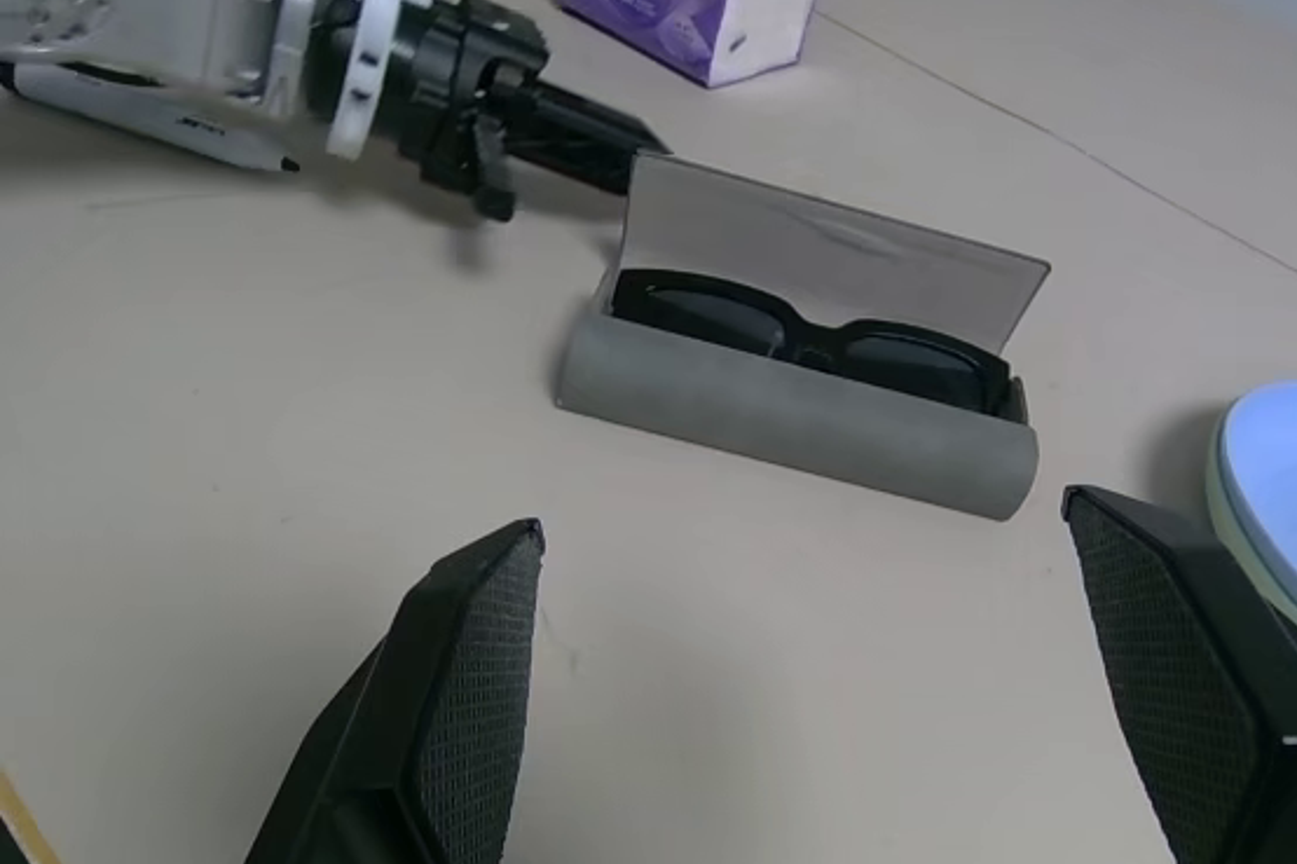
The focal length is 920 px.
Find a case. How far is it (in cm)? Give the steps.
Pixel: (797, 413)
Edge pixels: (785, 465), (856, 210)
Apparent size = √((856 - 785)² + (465 - 210)²) = 265 px
Real size ≈ 9.1 cm
Depth = focal length · real size / apparent size = 920 · 9.1 / 265 = 31.6 cm
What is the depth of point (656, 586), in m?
0.265
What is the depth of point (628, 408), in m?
0.298
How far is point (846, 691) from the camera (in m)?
0.254
